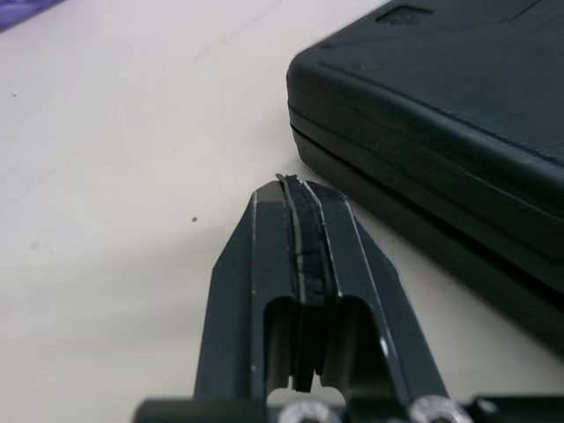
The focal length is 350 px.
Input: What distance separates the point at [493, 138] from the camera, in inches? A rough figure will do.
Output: 3 inches
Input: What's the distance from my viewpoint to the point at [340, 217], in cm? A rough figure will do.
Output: 7 centimeters
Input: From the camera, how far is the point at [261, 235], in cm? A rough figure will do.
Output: 7 centimeters
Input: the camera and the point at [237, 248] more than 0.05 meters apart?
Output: yes
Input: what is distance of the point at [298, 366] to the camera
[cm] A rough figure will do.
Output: 7 centimeters
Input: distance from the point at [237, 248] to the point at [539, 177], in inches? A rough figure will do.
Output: 3 inches
